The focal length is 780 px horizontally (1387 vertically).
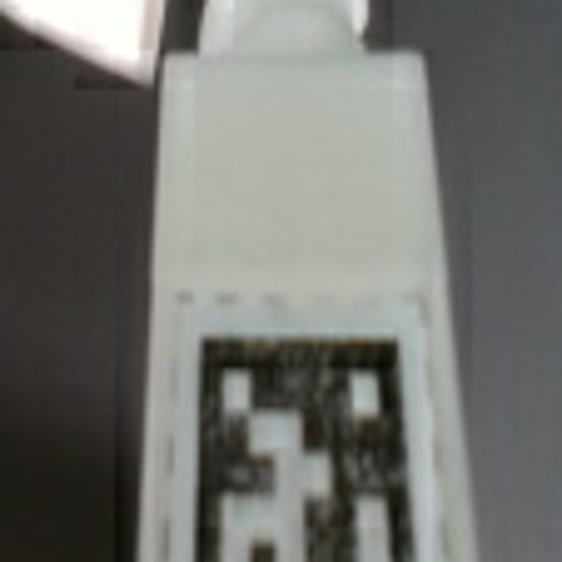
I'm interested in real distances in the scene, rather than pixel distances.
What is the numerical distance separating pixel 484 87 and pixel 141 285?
0.080 meters

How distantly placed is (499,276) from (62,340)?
98 mm

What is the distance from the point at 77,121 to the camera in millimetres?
170

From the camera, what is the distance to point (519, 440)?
18.0 cm

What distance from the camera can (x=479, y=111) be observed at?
0.176 metres

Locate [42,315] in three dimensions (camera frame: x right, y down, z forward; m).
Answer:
(-0.053, 0.004, 0.171)

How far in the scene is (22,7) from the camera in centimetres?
13.9

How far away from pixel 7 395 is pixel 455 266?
0.101 metres

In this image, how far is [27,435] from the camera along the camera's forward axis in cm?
17.2

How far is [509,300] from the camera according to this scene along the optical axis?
0.178 m

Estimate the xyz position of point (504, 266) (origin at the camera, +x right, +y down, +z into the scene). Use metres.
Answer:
(0.050, -0.002, 0.178)

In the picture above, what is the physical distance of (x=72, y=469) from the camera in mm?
173

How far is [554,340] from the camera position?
7.07 inches

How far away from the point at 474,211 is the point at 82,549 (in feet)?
0.319

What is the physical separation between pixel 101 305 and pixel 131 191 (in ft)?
0.052

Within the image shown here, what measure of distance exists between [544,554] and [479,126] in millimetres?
56

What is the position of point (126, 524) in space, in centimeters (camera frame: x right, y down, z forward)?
(-3.4, 3.1, 17.4)

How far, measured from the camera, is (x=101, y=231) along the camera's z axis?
171 mm
